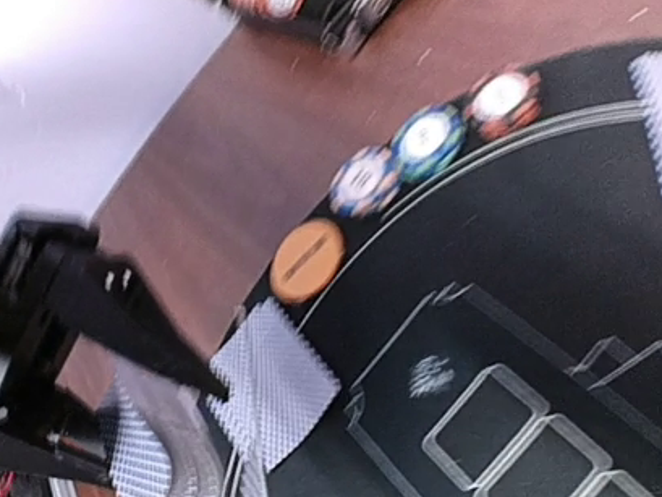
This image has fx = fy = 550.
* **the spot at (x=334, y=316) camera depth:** 11.6 inches
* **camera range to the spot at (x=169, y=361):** 7.5 inches
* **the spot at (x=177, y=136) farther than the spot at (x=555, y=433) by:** 12.1 inches
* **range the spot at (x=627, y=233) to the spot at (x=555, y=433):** 3.6 inches
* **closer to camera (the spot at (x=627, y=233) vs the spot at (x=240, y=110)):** The spot at (x=627, y=233)
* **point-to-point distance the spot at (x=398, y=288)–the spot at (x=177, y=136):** 12.6 inches
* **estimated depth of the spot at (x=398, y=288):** 11.0 inches
